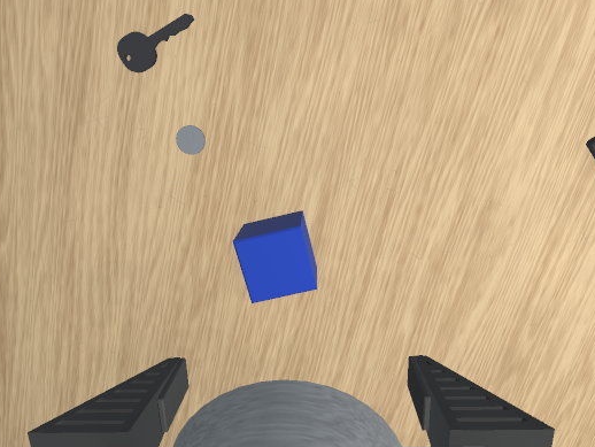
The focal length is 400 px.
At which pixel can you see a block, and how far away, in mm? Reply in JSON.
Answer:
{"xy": [276, 256], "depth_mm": 260}

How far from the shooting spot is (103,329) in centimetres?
33.0

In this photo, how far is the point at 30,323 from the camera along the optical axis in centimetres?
33.1

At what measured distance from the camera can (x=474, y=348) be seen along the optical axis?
32.1cm

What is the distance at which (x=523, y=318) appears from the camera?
31.2cm

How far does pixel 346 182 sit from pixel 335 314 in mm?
105

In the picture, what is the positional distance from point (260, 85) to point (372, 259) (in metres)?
0.149

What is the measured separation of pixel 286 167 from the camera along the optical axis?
28.9 centimetres

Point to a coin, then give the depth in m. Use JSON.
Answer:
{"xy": [191, 139], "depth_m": 0.285}

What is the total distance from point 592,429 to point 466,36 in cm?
33.9

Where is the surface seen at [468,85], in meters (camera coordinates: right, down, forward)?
(0.115, -0.093, 0.269)

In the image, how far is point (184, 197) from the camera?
298 millimetres

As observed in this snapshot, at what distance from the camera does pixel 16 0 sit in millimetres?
269

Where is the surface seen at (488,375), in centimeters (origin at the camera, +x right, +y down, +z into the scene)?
(15.8, 12.5, 32.7)

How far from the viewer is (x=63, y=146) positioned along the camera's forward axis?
293 mm

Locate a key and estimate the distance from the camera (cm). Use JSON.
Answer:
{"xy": [147, 45], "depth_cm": 26.9}

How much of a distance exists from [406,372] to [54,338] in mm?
287
